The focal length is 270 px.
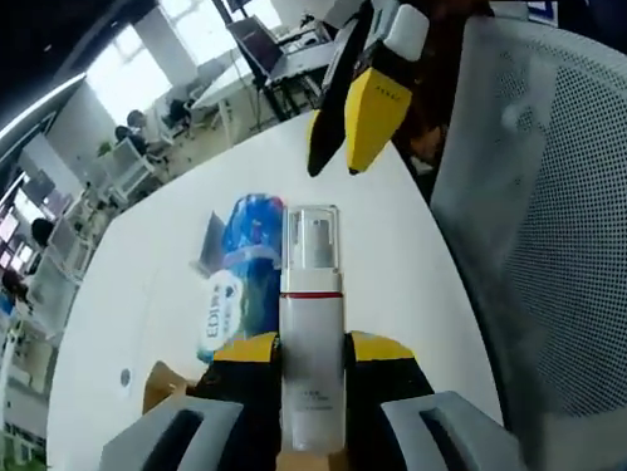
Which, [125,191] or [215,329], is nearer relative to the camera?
[215,329]

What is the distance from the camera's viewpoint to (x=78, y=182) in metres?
4.064

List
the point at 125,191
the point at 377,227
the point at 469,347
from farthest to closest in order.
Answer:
the point at 125,191
the point at 377,227
the point at 469,347

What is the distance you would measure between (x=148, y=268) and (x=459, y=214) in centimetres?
65.7

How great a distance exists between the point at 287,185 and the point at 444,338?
40.2 cm

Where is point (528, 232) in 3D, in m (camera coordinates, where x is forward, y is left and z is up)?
(0.188, -0.200, -0.001)

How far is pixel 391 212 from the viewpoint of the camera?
0.377 m

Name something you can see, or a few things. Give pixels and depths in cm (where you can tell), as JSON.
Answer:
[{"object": "white mesh chair", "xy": [583, 217]}, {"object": "white pump bottle", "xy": [310, 305], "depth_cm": 10.6}, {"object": "table", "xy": [382, 224], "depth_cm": 37.2}]

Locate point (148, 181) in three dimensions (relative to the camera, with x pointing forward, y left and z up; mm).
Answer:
(2569, 1873, 593)

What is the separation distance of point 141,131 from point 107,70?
8.742 ft

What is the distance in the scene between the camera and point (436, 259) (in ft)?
0.995

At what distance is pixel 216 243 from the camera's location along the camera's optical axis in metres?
0.448

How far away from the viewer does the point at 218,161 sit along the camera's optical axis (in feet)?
2.515

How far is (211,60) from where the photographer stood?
358.2cm

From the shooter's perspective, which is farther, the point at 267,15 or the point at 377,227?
the point at 267,15

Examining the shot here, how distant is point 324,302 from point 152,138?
372.0cm

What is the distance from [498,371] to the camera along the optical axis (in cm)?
21.5

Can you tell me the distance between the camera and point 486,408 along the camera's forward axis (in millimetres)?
176
